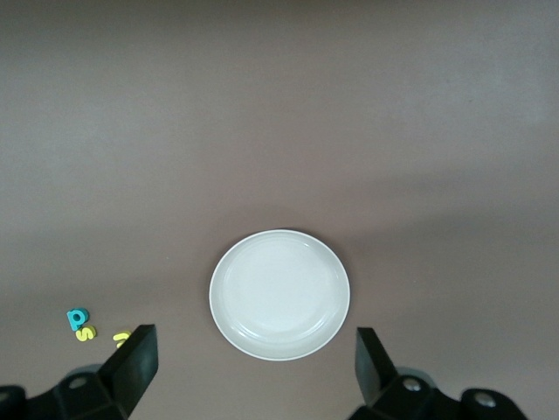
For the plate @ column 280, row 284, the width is 0.20 meters.
